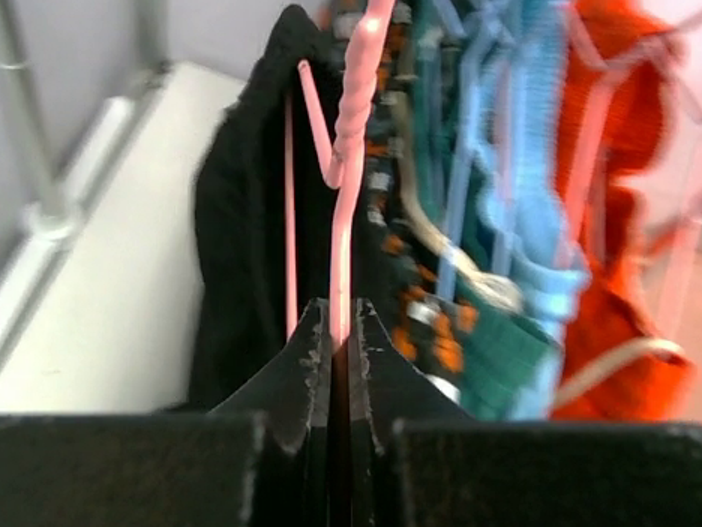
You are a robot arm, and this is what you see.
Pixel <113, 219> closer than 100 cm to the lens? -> yes
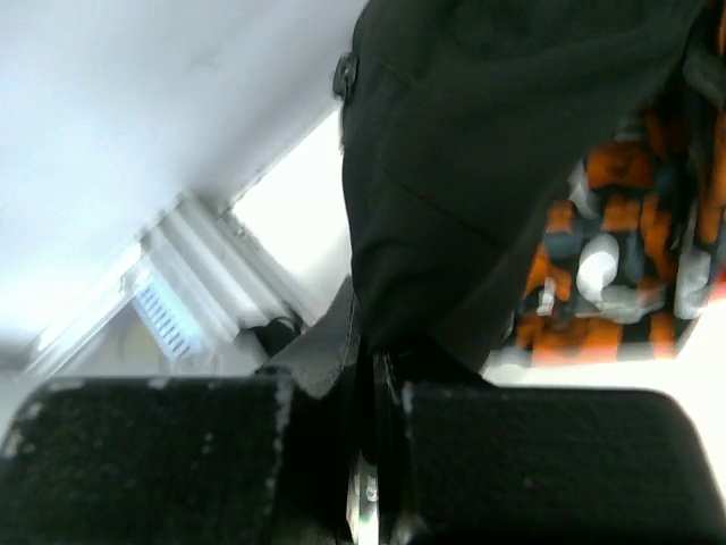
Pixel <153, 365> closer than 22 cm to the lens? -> no
